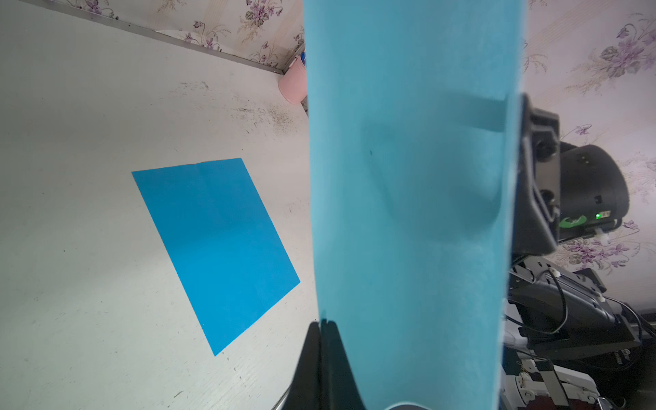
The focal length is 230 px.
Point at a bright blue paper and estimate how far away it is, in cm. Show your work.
Location: (235, 271)
Edge pixels: (187, 165), (257, 319)
Span in the image = √((257 − 187)² + (319 − 165)²) = 169 px
Physical span ≈ 29.8 cm
Depth = focal length × physical span ÷ span in the image = 230 × 29.8 ÷ 169 = 40.6 cm
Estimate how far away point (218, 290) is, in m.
0.39
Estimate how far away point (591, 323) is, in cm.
25.6
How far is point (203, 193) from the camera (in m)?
0.43
